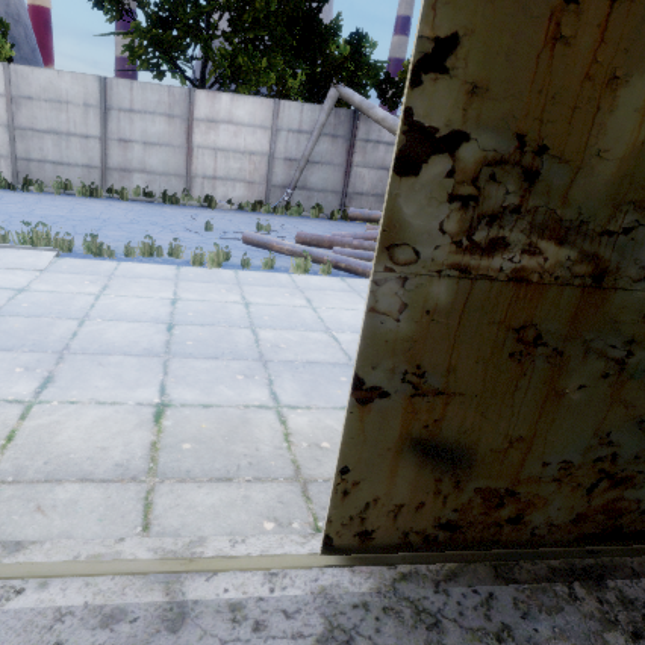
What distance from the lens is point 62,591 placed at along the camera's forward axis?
2044mm

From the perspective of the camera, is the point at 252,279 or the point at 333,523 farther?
the point at 252,279

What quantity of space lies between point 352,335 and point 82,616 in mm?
4660

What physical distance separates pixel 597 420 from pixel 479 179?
1451mm

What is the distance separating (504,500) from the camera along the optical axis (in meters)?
2.67

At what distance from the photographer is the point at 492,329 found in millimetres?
2277

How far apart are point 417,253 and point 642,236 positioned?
103cm

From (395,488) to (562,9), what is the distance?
6.86 feet

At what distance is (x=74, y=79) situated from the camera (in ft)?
50.1

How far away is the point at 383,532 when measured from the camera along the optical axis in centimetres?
256

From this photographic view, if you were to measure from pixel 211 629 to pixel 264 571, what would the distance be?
41 centimetres

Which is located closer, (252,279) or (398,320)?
(398,320)

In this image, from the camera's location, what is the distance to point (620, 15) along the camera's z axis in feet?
6.36

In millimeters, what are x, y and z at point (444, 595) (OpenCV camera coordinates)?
(598, 1372, 2442)

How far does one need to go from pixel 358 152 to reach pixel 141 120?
7.70 m

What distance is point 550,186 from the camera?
210 centimetres

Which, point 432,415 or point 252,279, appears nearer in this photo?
point 432,415

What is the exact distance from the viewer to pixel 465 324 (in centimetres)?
223

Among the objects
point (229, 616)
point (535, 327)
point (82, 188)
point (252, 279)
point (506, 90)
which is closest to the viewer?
point (506, 90)

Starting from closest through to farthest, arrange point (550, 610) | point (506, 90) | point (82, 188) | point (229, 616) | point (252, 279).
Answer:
1. point (506, 90)
2. point (229, 616)
3. point (550, 610)
4. point (252, 279)
5. point (82, 188)

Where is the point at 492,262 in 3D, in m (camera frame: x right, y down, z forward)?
(0.71, -0.25, 2.16)

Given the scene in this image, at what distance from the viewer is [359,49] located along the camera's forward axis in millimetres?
21856

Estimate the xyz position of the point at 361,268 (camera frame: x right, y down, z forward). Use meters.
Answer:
(0.68, -0.99, 9.35)
